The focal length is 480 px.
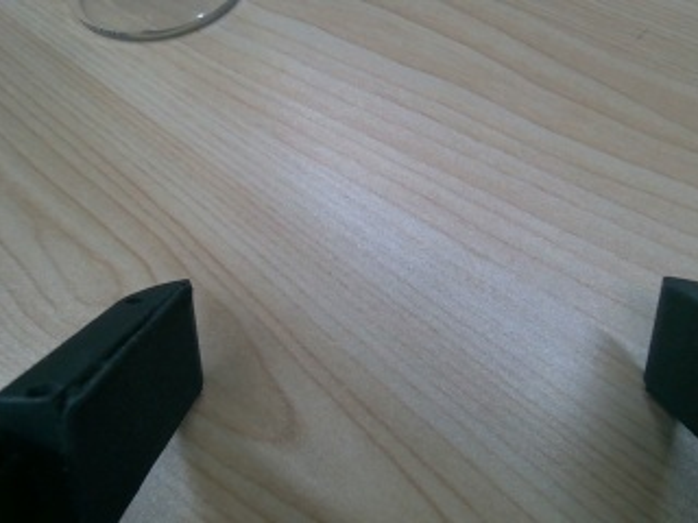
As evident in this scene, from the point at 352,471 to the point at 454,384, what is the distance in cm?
2.6

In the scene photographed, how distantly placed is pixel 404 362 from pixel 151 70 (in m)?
0.113

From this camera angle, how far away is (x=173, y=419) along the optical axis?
0.076 metres

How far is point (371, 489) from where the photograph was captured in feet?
0.284

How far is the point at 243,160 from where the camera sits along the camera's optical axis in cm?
12.4

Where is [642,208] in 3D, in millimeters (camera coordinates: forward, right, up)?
(111, 71, 13)

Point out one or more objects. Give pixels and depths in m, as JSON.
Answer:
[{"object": "worktop", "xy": [437, 197], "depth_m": 0.116}]

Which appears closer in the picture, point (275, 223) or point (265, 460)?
point (265, 460)

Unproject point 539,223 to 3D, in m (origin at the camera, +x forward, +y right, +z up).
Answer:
(0.111, 0.046, 0.009)

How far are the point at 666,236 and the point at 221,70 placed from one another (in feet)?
0.417

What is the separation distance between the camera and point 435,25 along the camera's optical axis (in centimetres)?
14.6

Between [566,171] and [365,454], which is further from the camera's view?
[566,171]

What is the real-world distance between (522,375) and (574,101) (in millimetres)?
80

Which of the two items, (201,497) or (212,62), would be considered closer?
(201,497)

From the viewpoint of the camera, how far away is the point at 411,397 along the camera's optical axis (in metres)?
0.094

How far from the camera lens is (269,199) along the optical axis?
0.118 metres

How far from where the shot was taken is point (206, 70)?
0.462 feet

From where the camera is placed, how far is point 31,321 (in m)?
0.107
